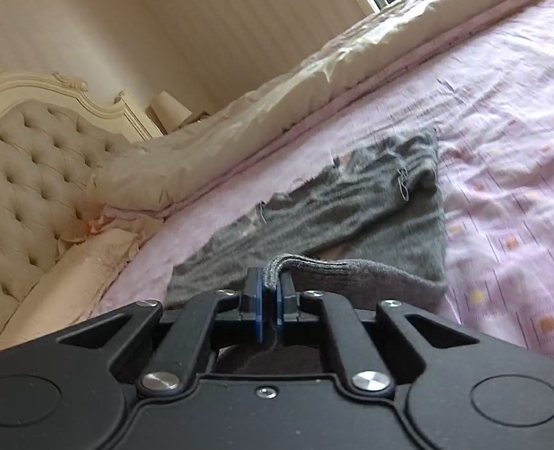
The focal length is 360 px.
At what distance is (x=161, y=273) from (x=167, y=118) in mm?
1615

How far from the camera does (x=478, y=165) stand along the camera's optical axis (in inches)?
12.52

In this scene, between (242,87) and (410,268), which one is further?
(242,87)

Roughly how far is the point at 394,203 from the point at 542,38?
16.64 inches

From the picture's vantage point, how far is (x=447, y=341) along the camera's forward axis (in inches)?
2.99

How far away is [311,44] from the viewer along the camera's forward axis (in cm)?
210.4

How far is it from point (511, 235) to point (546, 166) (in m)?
0.079

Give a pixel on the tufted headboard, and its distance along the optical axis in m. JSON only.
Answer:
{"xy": [0, 182], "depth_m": 1.012}

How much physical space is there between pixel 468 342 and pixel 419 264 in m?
0.211

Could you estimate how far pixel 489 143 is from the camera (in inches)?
13.02

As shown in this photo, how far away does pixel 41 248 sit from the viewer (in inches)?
42.80

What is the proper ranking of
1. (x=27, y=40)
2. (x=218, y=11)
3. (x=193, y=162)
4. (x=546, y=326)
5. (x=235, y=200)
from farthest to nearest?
(x=218, y=11) > (x=27, y=40) > (x=193, y=162) > (x=235, y=200) > (x=546, y=326)

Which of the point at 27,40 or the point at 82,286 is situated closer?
the point at 82,286

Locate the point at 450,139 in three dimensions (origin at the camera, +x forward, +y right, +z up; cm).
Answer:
(39.3, 21.5, 10.1)

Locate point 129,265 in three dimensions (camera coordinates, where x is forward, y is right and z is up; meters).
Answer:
(0.904, -0.397, -0.114)

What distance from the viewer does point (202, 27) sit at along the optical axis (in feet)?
7.497

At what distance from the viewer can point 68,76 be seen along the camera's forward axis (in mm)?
1459

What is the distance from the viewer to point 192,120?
2044mm
